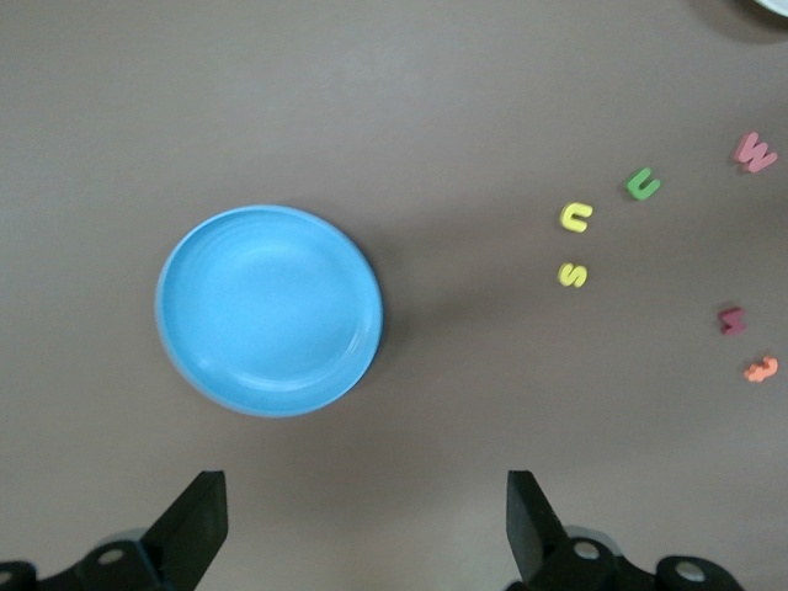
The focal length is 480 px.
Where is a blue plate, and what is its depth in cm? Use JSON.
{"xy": [269, 307], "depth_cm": 44.2}
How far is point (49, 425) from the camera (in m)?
0.474
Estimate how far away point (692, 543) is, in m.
0.552
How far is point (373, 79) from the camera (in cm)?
39.4
